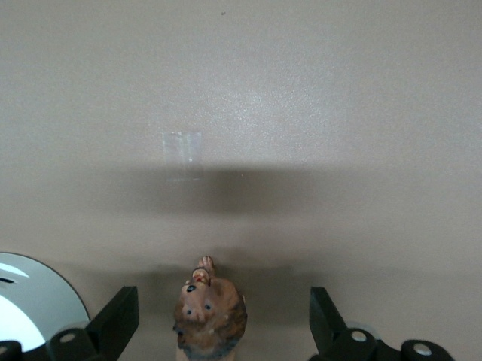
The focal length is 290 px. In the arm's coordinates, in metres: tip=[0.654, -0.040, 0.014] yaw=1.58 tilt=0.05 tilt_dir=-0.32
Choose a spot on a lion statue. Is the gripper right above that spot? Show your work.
Lion statue: at (208, 315)
Spot straight below the gripper: (225, 293)
Gap right in the image ≈ -0.004 m
Gap up in the image ≈ 0.011 m (as if seen from straight overhead; perspective puts the point's pixel below the landing spot)
Image right, in the arm's axes = (cos(yaw), sin(yaw)) = (cos(1.58), sin(1.58)) = (-0.009, 1.000)
Image up, in the arm's axes = (-sin(yaw), cos(yaw)) = (-1.000, -0.009)
Move = gap right × image right + gap up × image up = -0.004 × (-0.009, 1.000) + 0.011 × (-1.000, -0.009) = (-0.011, -0.004) m
Goal = tip + move = (0.654, -0.040) + (-0.011, -0.004) = (0.643, -0.044) m
Distance to move = √((-0.011)² + (-0.004)²) = 0.012 m
Lined up (within 0.02 m)? 0.012 < 0.02, so yes
